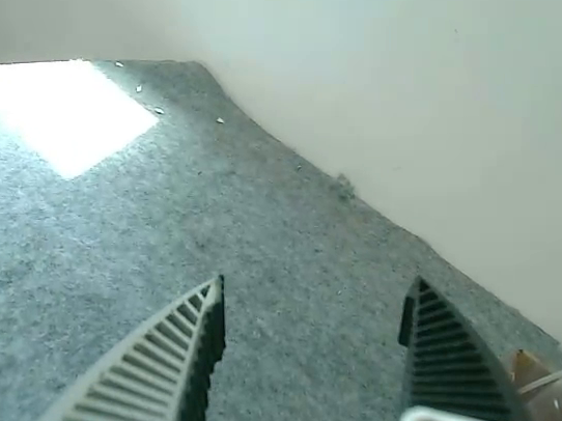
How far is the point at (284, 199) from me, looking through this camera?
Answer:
0.471 m
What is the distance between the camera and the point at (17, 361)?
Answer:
0.238 m
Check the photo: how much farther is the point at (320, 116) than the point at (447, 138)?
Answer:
0.074 m
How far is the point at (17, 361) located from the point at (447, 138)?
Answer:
0.409 m
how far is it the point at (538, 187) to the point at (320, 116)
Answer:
0.238 m
